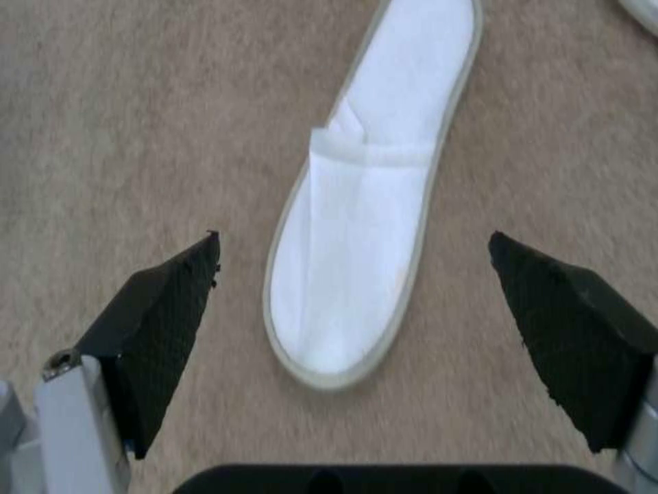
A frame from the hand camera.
Query: which one is more distant the spot at pixel (347, 197) or the spot at pixel (284, 130)
Result: Probably the spot at pixel (284, 130).
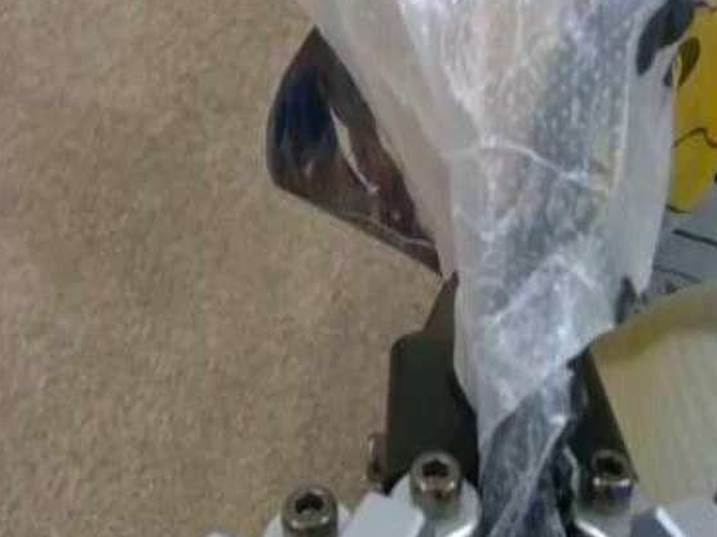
Query: which one is more distant the spot at pixel (67, 359) or the spot at pixel (120, 20)
Result: Probably the spot at pixel (120, 20).
